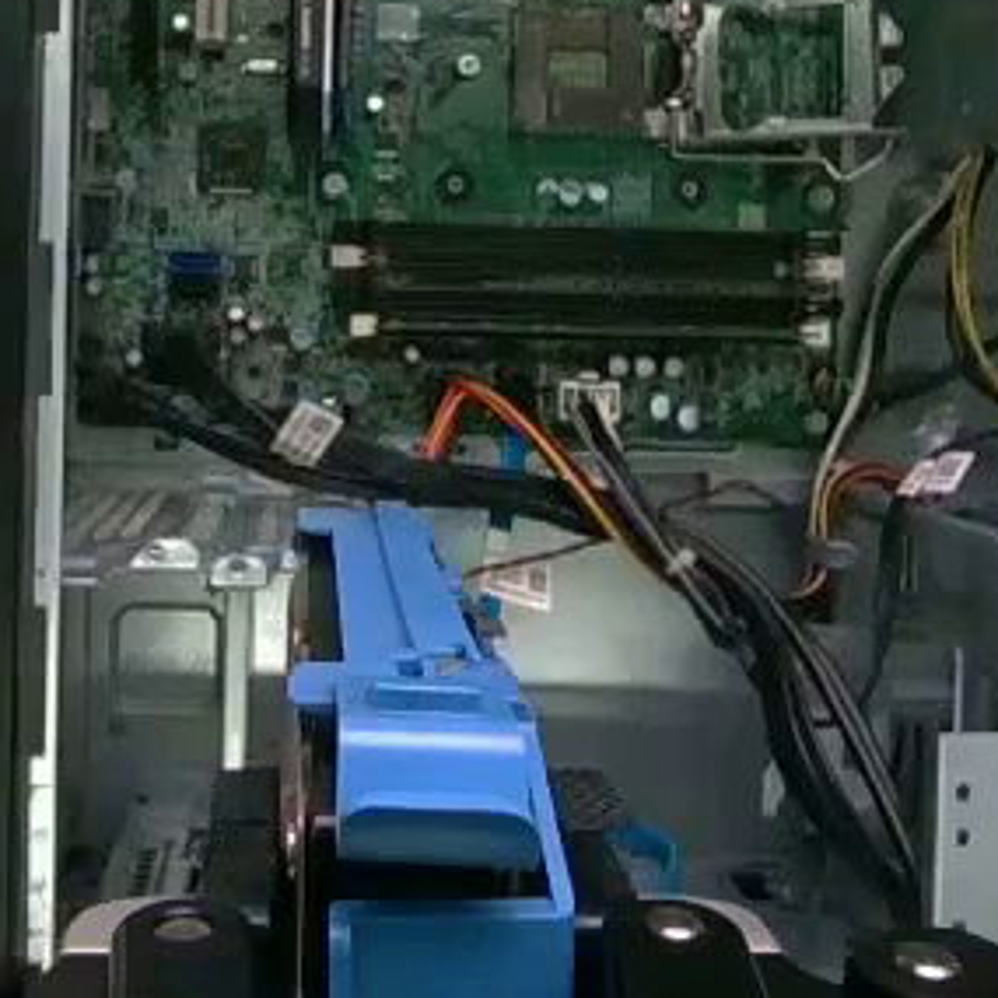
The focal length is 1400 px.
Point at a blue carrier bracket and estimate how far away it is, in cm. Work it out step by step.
Location: (449, 975)
Edge pixels: (339, 825), (551, 806)
Size in pixels = √((551 − 339)² + (825 − 806)²) = 213 px
Actual size ≈ 1.9 cm
Distance from the camera = focal length × actual size / size in pixels = 1400 × 1.9 / 213 = 12.5 cm
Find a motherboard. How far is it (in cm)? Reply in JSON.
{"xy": [488, 54], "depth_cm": 44.6}
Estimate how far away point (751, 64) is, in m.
0.447
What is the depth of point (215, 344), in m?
0.441
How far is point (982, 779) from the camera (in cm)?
30.1
